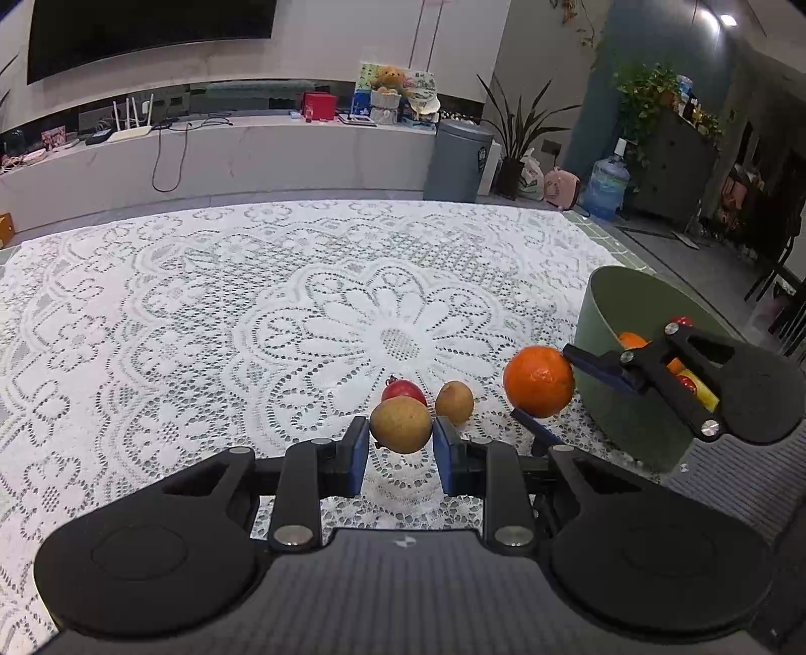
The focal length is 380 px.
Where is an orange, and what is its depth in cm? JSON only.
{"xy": [539, 381], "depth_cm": 20.2}
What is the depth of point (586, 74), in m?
1.782
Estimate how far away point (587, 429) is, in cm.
25.8
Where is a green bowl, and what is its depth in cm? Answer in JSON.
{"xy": [619, 423], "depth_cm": 22.0}
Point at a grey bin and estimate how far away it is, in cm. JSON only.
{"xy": [456, 161], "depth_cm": 150.2}
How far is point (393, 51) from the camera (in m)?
1.445
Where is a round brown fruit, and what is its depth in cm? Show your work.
Location: (401, 424)
Edge pixels: (400, 396), (400, 454)
Apparent size = 454 − 396 = 58 px
Real size ≈ 2.3 cm
Depth = focal length × real size ÷ apparent size = 380 × 2.3 ÷ 58 = 15.1 cm
